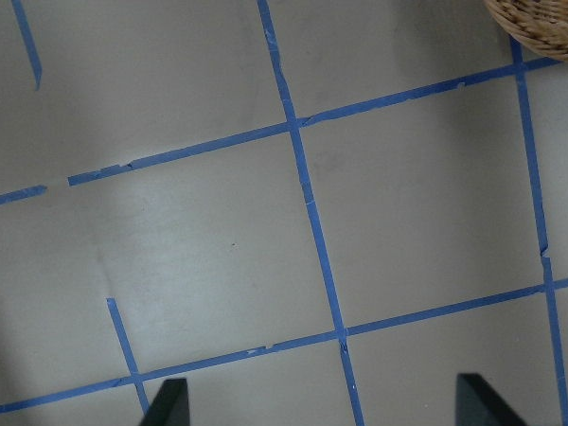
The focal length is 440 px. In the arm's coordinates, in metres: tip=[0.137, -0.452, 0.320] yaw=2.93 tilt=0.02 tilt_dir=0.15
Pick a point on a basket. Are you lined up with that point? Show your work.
Basket: at (551, 27)
Going straight down, the gripper lands at: (305, 244)
Gap right in the image ~ 0.235 m
Gap up in the image ~ 0.208 m
Image right, in the arm's axes = (cos(yaw), sin(yaw)) = (cos(2.93), sin(2.93)) = (-0.978, 0.210)
Image up, in the arm's axes = (-sin(yaw), cos(yaw)) = (-0.210, -0.978)
Move = gap right * image right + gap up * image up = 0.235 * (-0.978, 0.210) + 0.208 * (-0.210, -0.978) = (-0.274, -0.154) m
New position = tip + move = (0.137, -0.452) + (-0.274, -0.154) = (-0.137, -0.606) m
Distance to move = sqrt((-0.274)**2 + (-0.154)**2) = 0.314 m
Lined up (within 0.02 m)? 0.314 >= 0.02, so no
